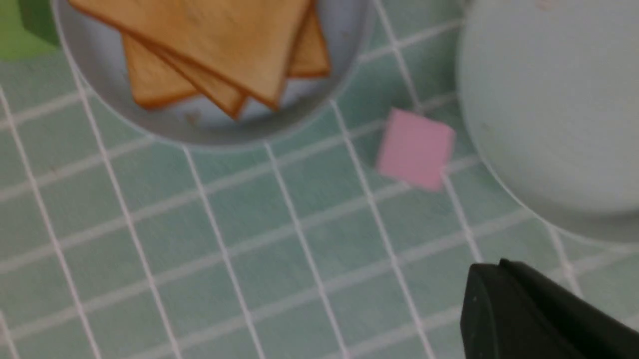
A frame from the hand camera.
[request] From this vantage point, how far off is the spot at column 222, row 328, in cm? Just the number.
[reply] 27.8
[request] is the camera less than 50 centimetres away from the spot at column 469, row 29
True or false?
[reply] True
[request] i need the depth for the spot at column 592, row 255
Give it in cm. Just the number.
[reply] 27.3
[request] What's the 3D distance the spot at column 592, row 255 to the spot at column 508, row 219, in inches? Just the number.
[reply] 2.2
